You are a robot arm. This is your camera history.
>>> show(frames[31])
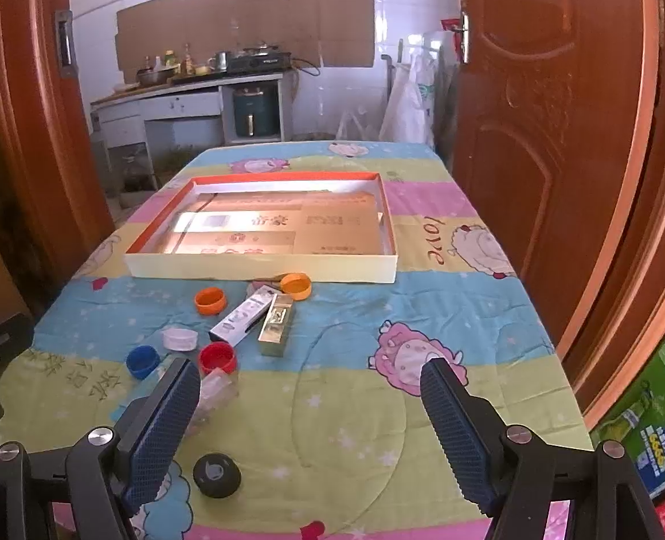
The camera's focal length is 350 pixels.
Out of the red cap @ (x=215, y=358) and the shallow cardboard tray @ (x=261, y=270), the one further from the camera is the shallow cardboard tray.
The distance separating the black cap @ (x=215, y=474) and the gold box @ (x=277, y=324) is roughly 135 millimetres.
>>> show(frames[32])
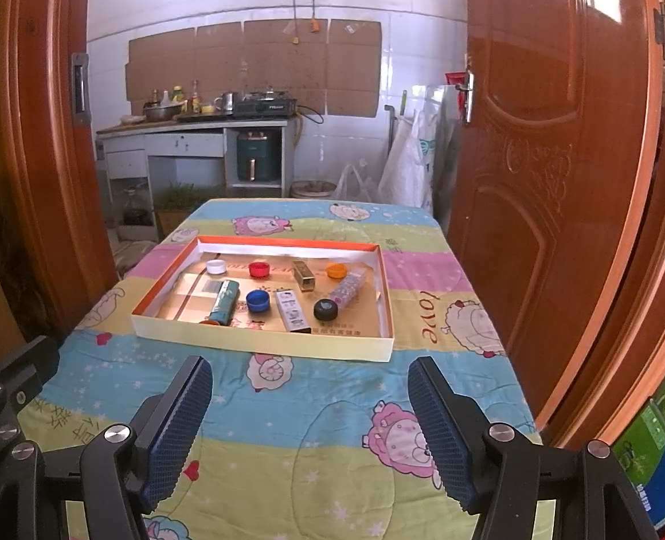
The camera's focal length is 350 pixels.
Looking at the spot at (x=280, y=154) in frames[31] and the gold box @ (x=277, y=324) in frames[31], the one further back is the spot at (x=280, y=154) in frames[31].
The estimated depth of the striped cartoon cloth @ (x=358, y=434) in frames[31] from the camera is 221 millimetres.
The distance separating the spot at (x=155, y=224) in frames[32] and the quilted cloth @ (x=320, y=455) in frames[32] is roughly 2104 millimetres.
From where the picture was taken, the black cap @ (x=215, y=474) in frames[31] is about 184 millimetres away.
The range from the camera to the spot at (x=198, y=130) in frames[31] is 2002 millimetres.
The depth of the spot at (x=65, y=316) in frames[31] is 305 millimetres.
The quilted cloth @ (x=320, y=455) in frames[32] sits 265 millimetres from the camera.
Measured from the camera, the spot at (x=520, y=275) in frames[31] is 794 millimetres away.
